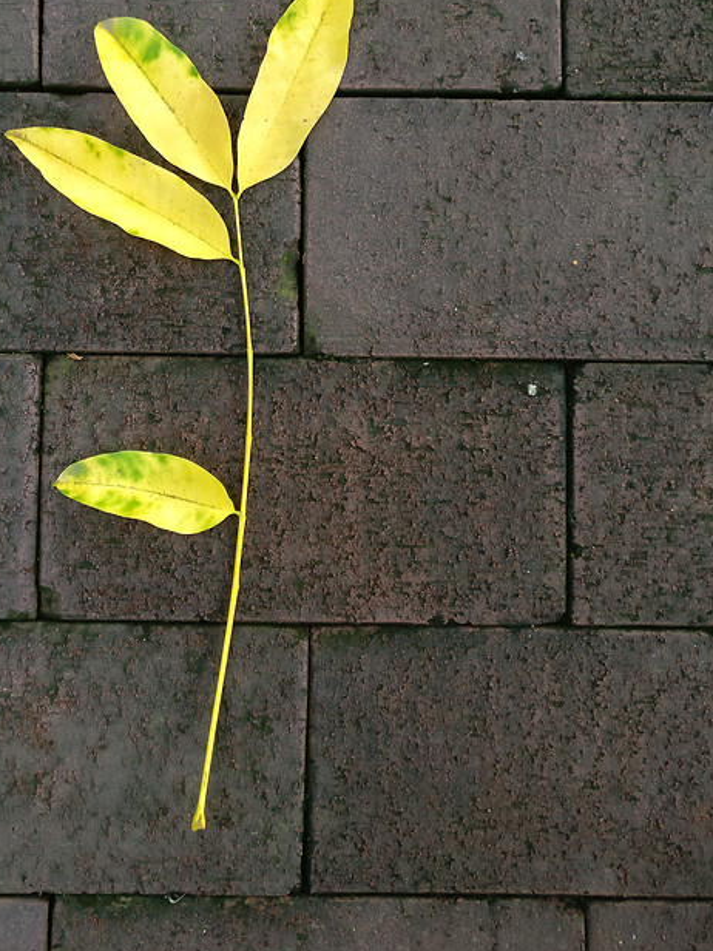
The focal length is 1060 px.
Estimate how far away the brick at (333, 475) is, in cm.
43.8
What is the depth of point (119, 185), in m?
0.409
